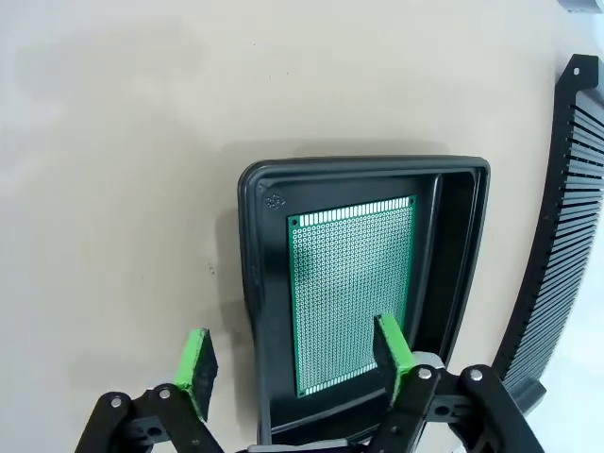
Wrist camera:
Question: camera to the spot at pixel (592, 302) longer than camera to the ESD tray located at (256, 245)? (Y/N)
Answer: Y

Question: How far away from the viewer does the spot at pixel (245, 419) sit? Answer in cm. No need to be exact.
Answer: 18 centimetres or so.

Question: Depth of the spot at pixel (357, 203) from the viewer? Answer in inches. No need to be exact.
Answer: Depth: 7 inches.

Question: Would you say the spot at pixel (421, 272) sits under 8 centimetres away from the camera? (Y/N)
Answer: N

